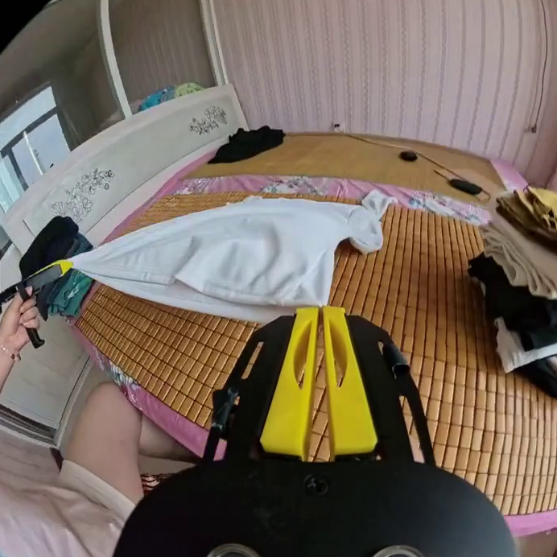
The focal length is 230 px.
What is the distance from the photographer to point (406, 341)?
39.5 centimetres

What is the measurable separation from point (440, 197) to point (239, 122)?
173.7cm

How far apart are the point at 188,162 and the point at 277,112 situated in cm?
83.1

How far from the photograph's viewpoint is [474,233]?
1.864 ft

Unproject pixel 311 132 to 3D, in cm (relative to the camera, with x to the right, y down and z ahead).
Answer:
(21.9, -117.7, 162.3)

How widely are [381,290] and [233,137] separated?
166.6 cm

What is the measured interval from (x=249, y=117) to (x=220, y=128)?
0.32 metres

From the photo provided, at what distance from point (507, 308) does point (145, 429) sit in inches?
36.47

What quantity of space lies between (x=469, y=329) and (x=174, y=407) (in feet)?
2.21

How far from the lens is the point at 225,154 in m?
1.45

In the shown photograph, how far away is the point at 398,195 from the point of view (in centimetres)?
77.5

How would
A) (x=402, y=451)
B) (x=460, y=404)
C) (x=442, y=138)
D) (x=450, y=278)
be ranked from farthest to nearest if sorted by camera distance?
(x=442, y=138)
(x=450, y=278)
(x=460, y=404)
(x=402, y=451)

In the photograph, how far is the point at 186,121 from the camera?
1.38 m

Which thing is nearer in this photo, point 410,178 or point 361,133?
point 410,178

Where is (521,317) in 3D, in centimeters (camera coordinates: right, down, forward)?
(46.2, 5.8, 26.3)

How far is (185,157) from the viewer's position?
4.765 feet

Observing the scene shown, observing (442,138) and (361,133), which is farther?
(361,133)

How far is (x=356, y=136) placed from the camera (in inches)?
55.36

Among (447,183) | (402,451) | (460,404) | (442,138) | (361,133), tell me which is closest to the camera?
(402,451)

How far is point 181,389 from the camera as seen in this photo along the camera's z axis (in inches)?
17.27

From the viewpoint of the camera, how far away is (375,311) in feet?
1.52

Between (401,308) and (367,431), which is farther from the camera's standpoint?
(401,308)

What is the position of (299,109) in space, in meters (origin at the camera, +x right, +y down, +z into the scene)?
(0.110, -1.352, 1.557)
